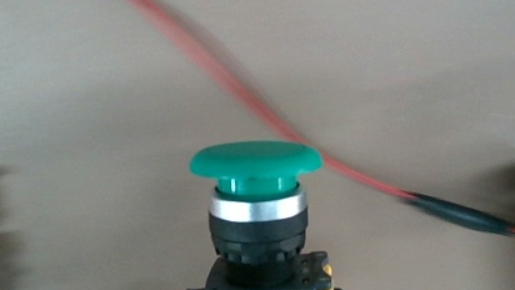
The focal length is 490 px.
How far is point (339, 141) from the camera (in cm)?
25.2
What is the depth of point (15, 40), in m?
0.242
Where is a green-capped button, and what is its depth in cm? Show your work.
Pixel: (260, 170)
Edge pixels: (191, 171), (314, 171)
Size in the image = 314 - 191 = 123 px
Real size: about 3.5 cm
Depth = focal length * real size / size in the image = 490 * 3.5 / 123 = 13.9 cm
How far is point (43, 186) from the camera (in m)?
0.261
